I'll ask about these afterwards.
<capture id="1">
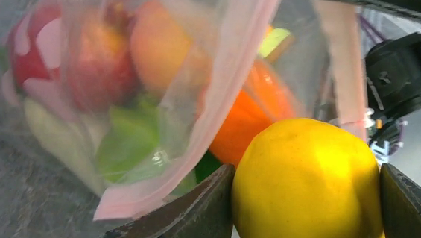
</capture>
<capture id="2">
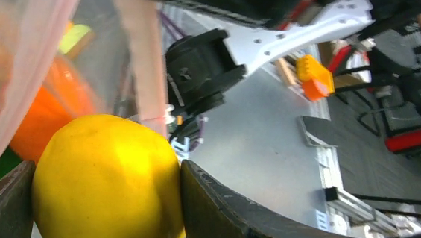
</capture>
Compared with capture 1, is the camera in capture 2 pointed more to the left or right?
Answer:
Right
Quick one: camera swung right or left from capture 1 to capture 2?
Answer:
Right
